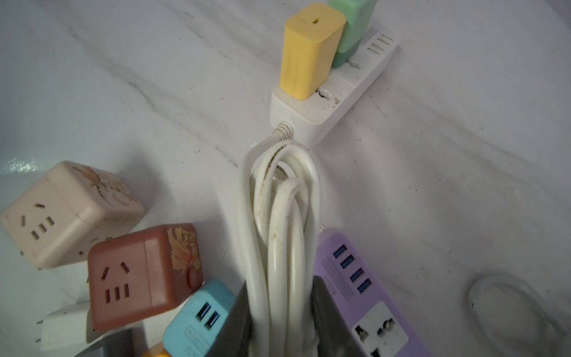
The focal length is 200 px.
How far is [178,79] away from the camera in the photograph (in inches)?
9.09

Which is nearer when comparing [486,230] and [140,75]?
[486,230]

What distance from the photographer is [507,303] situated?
19.1 cm

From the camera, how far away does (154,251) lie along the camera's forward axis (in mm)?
143

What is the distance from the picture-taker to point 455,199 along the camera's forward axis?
209 millimetres

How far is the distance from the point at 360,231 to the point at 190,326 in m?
0.167

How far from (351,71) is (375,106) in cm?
7.5

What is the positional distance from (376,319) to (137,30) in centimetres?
38.1

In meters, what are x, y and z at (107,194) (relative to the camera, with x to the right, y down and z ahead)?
(-0.146, 0.014, 0.166)

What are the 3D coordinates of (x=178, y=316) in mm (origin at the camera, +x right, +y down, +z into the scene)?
(-82, 103, 158)

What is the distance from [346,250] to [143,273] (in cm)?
15.5

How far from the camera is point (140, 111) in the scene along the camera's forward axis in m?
0.223

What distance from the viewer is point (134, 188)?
0.206 meters

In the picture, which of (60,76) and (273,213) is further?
(60,76)

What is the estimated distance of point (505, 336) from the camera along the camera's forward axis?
0.609 ft

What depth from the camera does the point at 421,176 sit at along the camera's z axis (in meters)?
0.213

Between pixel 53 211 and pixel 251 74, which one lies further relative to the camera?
pixel 251 74

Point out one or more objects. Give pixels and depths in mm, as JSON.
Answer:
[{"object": "yellow plug", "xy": [310, 52], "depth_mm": 129}, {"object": "white power strip", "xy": [340, 89], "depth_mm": 162}, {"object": "green plug", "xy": [351, 28], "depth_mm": 151}, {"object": "pink cube adapter", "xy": [71, 213], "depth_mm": 142}, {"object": "brown cube adapter", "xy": [145, 275], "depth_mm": 139}]
